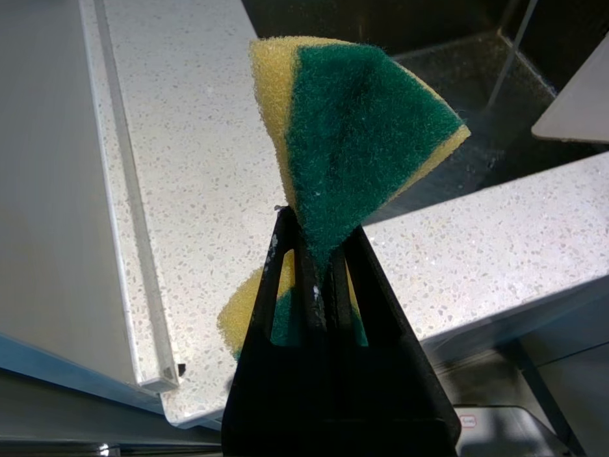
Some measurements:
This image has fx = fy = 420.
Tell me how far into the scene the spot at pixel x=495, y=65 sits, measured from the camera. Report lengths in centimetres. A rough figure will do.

Approximately 76 cm.

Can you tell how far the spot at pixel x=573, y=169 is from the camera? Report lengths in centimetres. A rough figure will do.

Around 39 cm.

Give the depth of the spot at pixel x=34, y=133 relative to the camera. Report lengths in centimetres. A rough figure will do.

21 cm from the camera.

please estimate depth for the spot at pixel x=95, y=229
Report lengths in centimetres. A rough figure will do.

Maybe 26 cm.

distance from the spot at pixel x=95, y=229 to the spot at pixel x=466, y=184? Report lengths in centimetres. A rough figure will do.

Roughly 54 cm in a straight line.

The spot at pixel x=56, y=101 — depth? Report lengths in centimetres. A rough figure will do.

Maybe 25 cm.

